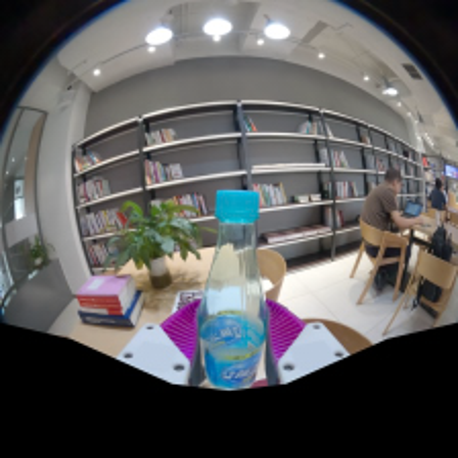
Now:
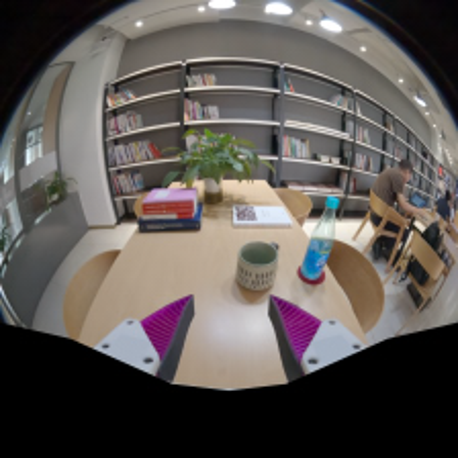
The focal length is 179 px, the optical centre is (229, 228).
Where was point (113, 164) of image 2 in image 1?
[86, 234]
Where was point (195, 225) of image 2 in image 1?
[126, 323]
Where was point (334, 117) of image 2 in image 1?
[305, 149]
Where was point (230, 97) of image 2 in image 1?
[192, 151]
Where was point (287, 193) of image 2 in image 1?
[258, 254]
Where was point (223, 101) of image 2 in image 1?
[186, 156]
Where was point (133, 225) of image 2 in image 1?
hidden
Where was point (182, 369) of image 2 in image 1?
out of view
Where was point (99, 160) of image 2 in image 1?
[72, 229]
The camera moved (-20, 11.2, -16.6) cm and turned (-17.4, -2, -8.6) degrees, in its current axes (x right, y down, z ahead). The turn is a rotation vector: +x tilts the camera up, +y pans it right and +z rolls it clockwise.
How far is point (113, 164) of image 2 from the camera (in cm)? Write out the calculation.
In image 1: (86, 234)
Lens distortion: too large to triangulate
Depth by eye ≈ 190.6 cm
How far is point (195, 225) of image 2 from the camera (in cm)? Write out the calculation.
In image 1: (126, 323)
Lens distortion: too large to triangulate
Depth by eye ≈ 65.8 cm
